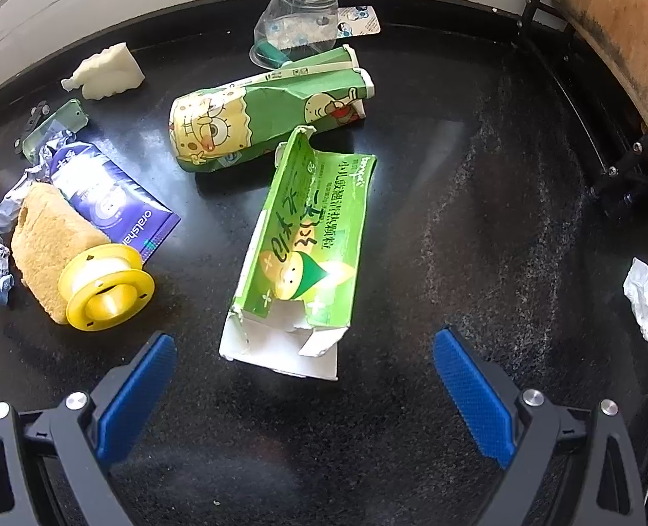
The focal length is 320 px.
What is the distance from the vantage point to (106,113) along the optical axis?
22.4 centimetres

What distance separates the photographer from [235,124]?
0.164 m

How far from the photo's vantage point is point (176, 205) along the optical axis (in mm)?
190

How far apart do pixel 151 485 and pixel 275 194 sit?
184mm

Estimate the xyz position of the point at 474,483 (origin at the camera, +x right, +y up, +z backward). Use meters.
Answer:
(0.090, -0.130, -0.135)

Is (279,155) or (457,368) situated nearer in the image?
(457,368)

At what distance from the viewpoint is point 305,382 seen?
15.6 cm

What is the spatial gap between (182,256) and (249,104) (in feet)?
0.324

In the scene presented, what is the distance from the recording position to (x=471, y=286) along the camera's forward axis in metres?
0.172

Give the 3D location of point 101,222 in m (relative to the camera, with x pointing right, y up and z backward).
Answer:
(-0.149, 0.025, -0.172)

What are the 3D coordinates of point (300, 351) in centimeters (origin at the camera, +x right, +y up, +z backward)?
(-1.0, -3.8, -12.9)

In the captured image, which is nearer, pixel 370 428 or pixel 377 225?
pixel 370 428

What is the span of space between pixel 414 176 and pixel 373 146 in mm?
35

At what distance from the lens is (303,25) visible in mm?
184

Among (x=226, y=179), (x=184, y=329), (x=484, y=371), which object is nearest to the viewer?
(x=484, y=371)

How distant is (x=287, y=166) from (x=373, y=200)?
0.214ft

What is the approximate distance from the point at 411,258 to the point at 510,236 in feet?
0.247

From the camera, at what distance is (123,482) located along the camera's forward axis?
13.0 centimetres

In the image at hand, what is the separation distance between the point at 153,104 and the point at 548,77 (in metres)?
0.395

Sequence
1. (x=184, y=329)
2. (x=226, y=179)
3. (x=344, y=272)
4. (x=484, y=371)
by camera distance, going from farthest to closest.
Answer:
(x=226, y=179)
(x=184, y=329)
(x=344, y=272)
(x=484, y=371)

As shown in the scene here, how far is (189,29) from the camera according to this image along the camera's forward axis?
25.1 cm

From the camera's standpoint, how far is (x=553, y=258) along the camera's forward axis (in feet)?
0.583
